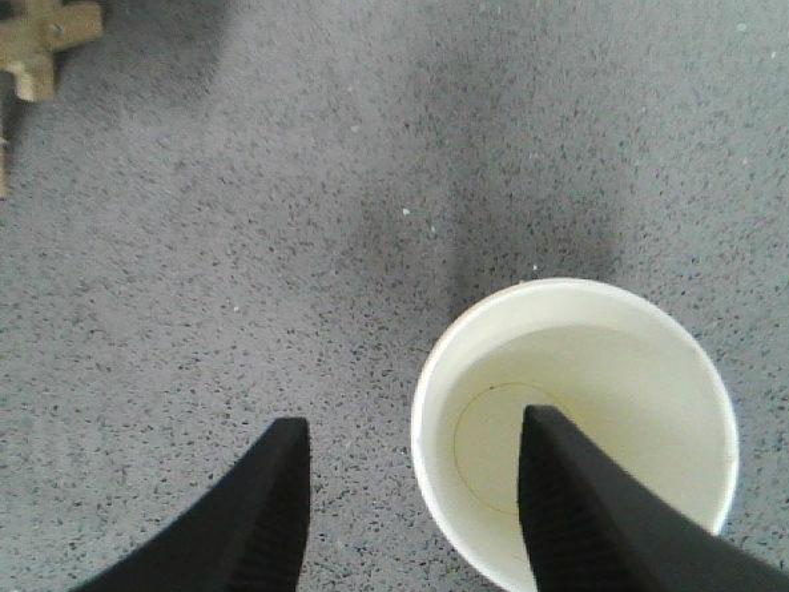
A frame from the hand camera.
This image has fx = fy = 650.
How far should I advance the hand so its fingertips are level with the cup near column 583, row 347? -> Around 9.2 cm.
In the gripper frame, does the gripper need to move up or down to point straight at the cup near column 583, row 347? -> Down.
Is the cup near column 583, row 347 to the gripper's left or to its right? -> Right.
